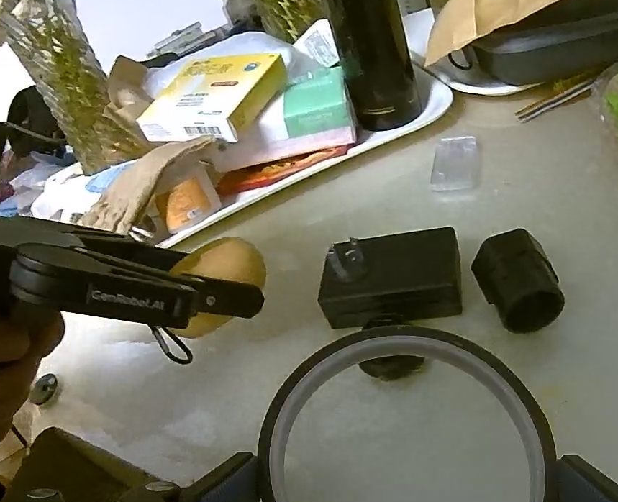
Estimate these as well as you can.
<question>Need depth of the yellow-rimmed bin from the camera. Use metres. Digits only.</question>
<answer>not in frame</answer>
<question>Is there a black cylindrical coupling in this image? Yes or no?</question>
<answer>yes</answer>
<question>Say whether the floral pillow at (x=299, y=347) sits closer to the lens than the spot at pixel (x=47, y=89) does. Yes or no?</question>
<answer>not in view</answer>
